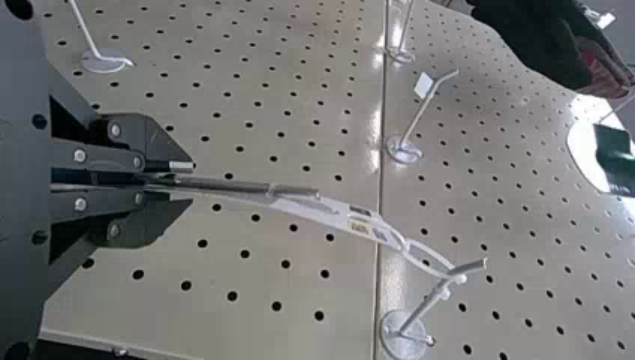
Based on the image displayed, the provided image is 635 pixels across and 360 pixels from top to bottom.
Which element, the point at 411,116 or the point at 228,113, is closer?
the point at 228,113

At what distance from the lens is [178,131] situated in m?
0.264

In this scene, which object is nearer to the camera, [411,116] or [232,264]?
[232,264]

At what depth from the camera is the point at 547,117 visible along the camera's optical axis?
44.9 centimetres

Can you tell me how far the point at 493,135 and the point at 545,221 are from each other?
11.4 cm

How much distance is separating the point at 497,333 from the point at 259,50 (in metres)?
0.344

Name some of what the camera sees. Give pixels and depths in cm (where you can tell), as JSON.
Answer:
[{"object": "pegboard", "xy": [262, 90], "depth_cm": 31.8}, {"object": "scissors", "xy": [247, 185]}, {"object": "white hook", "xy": [438, 293]}]

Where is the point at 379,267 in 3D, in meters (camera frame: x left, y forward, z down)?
(-0.043, 0.246, 0.067)

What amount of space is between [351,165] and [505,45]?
44.1 centimetres

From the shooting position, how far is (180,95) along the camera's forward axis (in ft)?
0.937

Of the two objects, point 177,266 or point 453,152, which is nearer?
point 177,266

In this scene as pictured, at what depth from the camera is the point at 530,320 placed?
0.842ft

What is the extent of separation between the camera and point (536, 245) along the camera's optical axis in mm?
304

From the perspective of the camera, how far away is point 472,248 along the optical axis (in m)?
0.281

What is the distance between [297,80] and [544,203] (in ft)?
0.959

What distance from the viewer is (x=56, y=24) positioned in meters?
0.290

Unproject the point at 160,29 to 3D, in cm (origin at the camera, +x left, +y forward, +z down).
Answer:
(16.4, 32.8, -15.1)

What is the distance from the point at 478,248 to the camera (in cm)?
28.3
